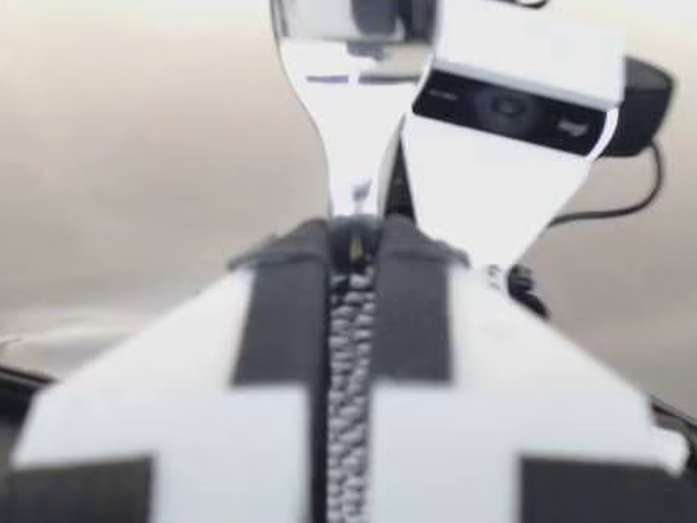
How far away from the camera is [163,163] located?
2.374 ft

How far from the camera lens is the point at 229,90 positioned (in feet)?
2.333

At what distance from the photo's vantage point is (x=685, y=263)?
0.787m

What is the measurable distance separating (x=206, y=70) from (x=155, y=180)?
0.292 ft

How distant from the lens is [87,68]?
0.686 meters

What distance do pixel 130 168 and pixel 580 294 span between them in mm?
368

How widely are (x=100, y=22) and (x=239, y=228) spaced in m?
0.178

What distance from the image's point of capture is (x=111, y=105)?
0.699m

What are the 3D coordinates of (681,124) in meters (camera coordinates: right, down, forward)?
(0.251, -0.104, 0.757)

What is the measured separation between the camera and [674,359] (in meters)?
0.809

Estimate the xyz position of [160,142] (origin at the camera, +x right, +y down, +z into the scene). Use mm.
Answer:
(-134, -85, 717)

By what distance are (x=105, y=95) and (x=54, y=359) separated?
0.201 m

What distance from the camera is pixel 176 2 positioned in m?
0.682

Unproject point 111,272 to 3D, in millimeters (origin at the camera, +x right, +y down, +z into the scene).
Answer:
(-177, 8, 751)

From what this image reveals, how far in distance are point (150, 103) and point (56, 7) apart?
0.089m

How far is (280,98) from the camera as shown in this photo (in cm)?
71.9

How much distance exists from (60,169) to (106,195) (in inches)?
1.45

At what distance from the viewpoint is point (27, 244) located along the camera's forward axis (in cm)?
72.8
